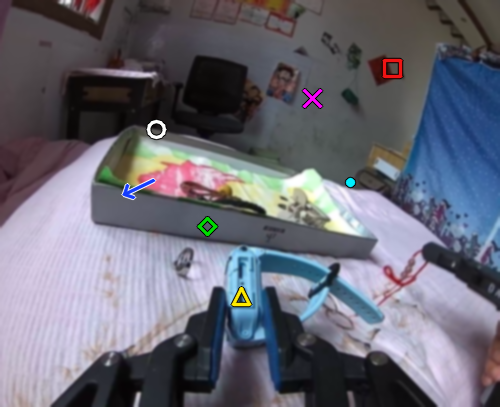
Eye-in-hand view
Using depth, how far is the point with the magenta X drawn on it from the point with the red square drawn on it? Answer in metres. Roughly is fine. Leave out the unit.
1.2

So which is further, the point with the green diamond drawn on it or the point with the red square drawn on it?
point with the red square drawn on it

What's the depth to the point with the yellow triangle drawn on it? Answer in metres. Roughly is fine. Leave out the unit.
0.1

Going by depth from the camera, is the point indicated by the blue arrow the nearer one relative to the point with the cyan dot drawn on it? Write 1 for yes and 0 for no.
1

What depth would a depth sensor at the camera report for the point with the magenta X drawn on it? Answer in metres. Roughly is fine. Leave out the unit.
2.2

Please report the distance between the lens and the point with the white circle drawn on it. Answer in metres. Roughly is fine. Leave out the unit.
2.0

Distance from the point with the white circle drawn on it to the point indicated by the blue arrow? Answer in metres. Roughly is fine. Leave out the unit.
2.1

